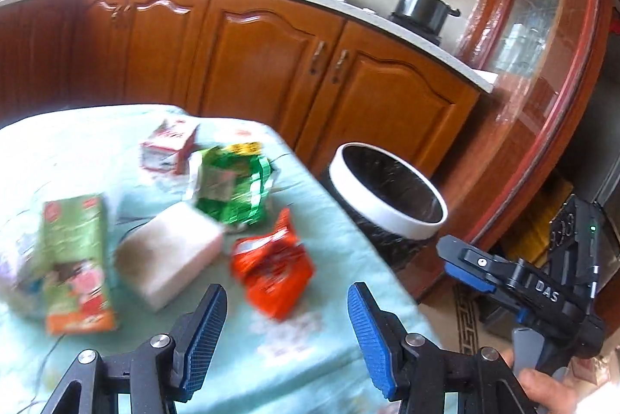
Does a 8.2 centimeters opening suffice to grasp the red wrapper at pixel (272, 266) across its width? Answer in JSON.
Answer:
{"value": true}
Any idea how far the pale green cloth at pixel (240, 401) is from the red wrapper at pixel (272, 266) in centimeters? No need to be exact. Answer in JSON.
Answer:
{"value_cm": 11}
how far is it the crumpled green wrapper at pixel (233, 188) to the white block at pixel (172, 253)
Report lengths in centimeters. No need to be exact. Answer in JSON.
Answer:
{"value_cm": 9}
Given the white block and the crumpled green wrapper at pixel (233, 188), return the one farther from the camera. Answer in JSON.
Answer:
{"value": "crumpled green wrapper"}
